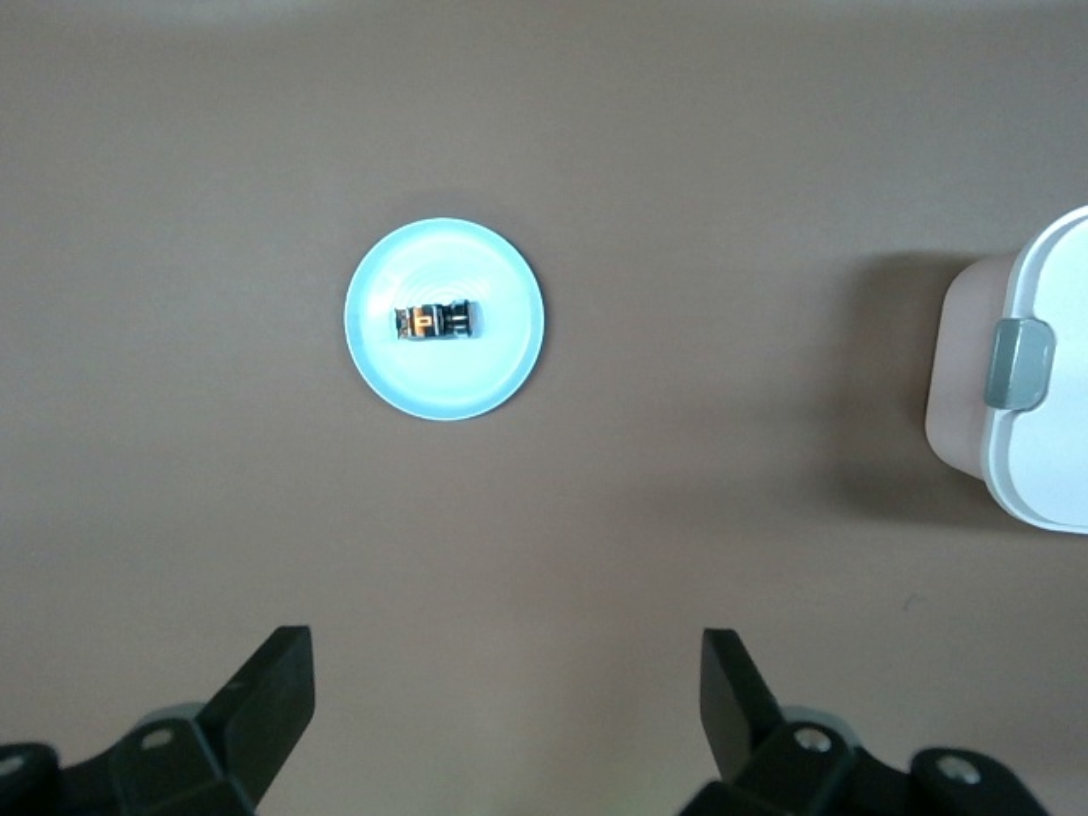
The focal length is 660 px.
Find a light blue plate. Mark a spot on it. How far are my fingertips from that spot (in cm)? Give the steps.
Where the fingertips would meet: at (508, 664), depth ≈ 16.4 cm
Light blue plate: at (439, 259), depth ≈ 61.3 cm
Forward = object depth - fingertip depth = 61.3 - 16.4 = 44.9 cm
Right of the fingertips ≈ -9.2 cm
Down from the fingertips ≈ -20.7 cm
Distance = √(forward² + right² + down²) = √(44.9² + (-9.2)² + (-20.7)²) = 50.3 cm
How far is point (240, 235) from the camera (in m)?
0.622
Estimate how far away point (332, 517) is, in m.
0.652
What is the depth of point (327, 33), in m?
0.598
